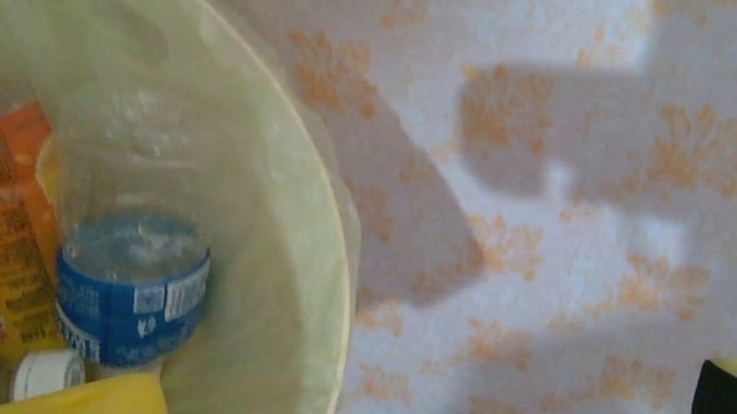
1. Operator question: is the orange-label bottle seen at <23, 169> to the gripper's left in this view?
Yes.
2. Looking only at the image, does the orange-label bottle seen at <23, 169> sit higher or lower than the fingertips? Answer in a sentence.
The orange-label bottle seen at <23, 169> is higher in the image.
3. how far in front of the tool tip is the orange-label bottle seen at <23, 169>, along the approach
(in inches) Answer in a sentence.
The gripper's remaining advance to be level with the orange-label bottle seen at <23, 169> is 5.5 in.
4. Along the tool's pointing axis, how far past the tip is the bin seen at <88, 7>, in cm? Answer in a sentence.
The forward distance from the fingertips along the approach axis to the bin seen at <88, 7> is 16.7 cm.
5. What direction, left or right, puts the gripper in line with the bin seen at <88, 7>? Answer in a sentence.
Relative to the end effector, the bin seen at <88, 7> falls on the left.
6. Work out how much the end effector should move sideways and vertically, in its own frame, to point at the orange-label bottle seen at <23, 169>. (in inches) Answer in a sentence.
In the gripper's frame, pointing the fingers straight at the orange-label bottle seen at <23, 169> calls for a shift of 6.9 in left and 0.8 in down.
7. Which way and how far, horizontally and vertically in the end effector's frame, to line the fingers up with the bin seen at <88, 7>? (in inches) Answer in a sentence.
The in-plane displacement from the gripper axis to the bin seen at <88, 7> amounts to 5.7 in left and 1.7 in up.
